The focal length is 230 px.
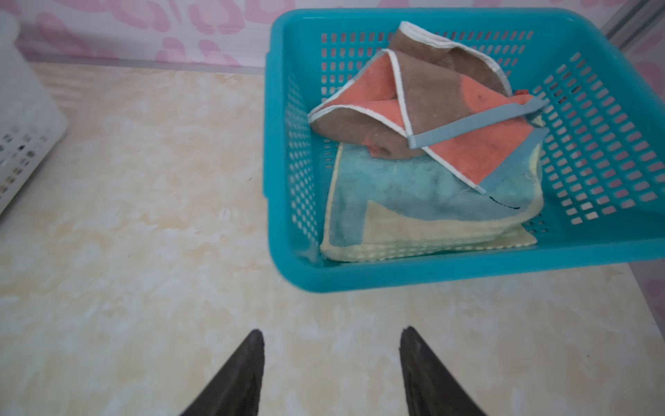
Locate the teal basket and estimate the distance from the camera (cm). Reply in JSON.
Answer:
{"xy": [432, 269], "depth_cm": 14.4}

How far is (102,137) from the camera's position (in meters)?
0.294

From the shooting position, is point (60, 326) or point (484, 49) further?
point (484, 49)

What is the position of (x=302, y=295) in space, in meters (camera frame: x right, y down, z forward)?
(-0.028, 0.082, 0.234)

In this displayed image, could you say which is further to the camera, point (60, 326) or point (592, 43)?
point (592, 43)

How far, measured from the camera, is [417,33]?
0.787ft

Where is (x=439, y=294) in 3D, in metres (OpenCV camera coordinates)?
(0.112, 0.084, 0.241)

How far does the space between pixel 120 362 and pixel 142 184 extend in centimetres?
17.0

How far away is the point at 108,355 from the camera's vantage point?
0.679 ft

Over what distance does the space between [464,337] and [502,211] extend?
127 mm

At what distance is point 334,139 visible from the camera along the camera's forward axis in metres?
0.294

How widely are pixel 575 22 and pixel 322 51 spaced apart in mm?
279

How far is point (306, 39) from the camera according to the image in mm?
248

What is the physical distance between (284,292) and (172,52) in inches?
15.35

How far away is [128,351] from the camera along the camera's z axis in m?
0.209

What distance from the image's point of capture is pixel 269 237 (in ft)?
0.483

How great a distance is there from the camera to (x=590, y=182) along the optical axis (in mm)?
246

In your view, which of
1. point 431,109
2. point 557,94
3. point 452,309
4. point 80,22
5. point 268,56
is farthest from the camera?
point 80,22
